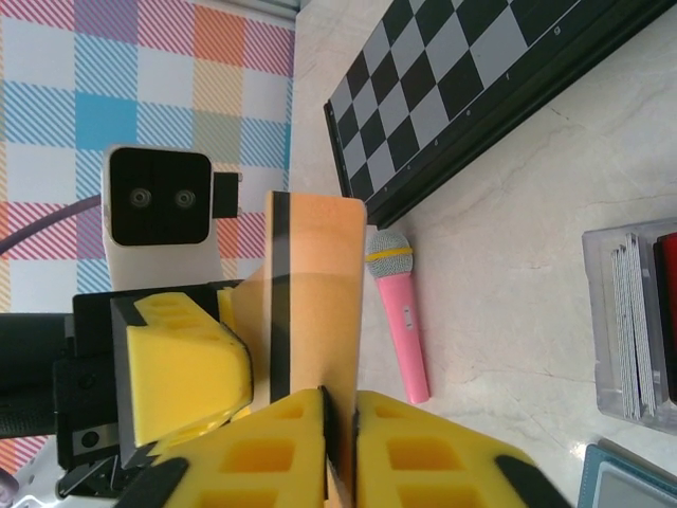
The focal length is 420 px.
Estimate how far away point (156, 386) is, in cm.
11.6
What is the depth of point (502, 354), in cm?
34.4
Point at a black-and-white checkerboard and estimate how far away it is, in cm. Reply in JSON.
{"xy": [476, 86], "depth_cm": 31.4}
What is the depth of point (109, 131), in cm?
66.3
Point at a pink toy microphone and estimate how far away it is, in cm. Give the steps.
Location: (400, 328)
Edge pixels: (386, 231), (405, 389)
Span in the image = √((405 - 386)² + (389 - 231)²) = 159 px
Real span ≈ 16.3 cm
Distance from the camera = focal length × real span / span in the image = 420 × 16.3 / 159 = 43.1 cm
